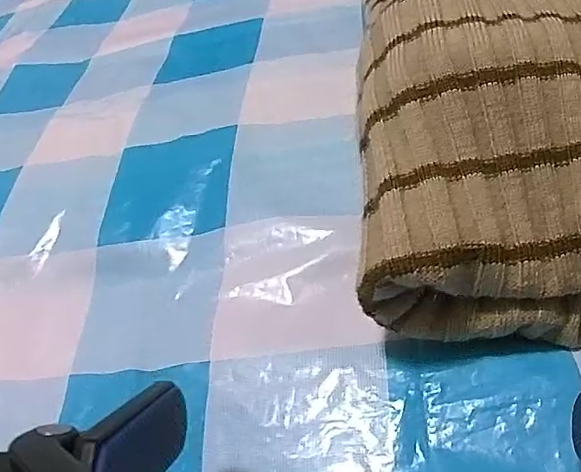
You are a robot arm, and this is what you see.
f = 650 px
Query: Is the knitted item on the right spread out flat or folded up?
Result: Folded up
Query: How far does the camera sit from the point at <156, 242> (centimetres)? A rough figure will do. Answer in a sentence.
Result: The depth of the point at <156, 242> is 24 cm.
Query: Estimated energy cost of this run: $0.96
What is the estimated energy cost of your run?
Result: The estimated energy cost of this run is $0.96.
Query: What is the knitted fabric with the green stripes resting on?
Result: A shiny checked sheet; the stripes are brown
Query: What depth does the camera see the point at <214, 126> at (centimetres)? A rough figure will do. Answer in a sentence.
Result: The range from the camera to the point at <214, 126> is 29 cm.
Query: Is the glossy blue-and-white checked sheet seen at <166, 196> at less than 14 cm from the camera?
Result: No.
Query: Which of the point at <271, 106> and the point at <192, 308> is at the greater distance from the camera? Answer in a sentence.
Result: Comparing the point at <271, 106> with the point at <192, 308>, the object at greater depth is the point at <271, 106>.
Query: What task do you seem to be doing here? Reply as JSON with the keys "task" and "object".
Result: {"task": "probably folding or handling a knitted item", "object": "tan knitted fabric with brown stripes"}
